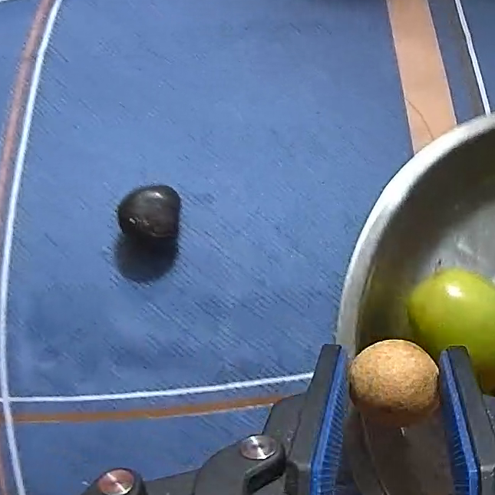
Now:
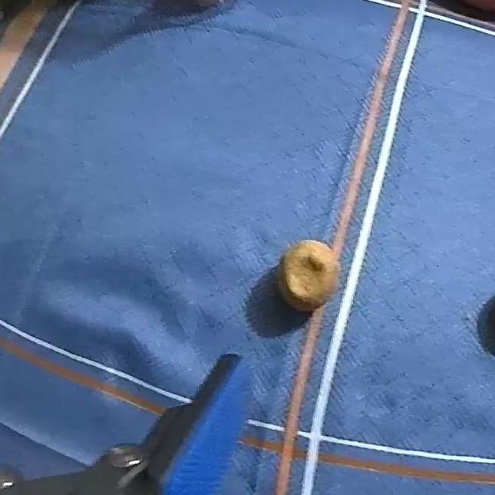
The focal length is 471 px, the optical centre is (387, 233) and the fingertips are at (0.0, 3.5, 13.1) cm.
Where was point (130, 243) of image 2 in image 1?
out of view
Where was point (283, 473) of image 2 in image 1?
out of view
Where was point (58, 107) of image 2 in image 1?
out of view
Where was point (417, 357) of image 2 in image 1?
[66, 303]
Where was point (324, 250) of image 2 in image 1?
out of view
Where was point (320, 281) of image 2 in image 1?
out of view
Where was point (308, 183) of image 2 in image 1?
out of view
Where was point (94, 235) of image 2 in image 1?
out of view
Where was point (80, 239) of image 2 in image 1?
out of view
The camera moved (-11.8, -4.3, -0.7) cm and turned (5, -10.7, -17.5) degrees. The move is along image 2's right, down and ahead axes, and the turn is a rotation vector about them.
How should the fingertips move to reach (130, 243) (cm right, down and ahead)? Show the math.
Same point in image 1: out of view, so can't triangulate
Estimated depth ≈ 18.0 cm
Right of the camera ≈ -11.0 cm
Down from the camera ≈ 0.4 cm
From the fingertips = (right, down, depth) − fingertips = (-11.0, 0.4, 18.0) − (0.0, 3.5, 13.1) = (-11.0, -3.1, 4.9) cm
Between the fingers? no
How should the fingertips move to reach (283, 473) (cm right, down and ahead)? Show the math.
Same point in image 1: out of view, so can't triangulate
Estimated depth ≈ 16.2 cm
Right of the camera ≈ -4.0 cm
Down from the camera ≈ 9.3 cm
From the fingertips = (right, down, depth) − fingertips = (-4.0, 9.3, 16.2) − (0.0, 3.5, 13.1) = (-4.0, 5.8, 3.1) cm
Between the fingers? no
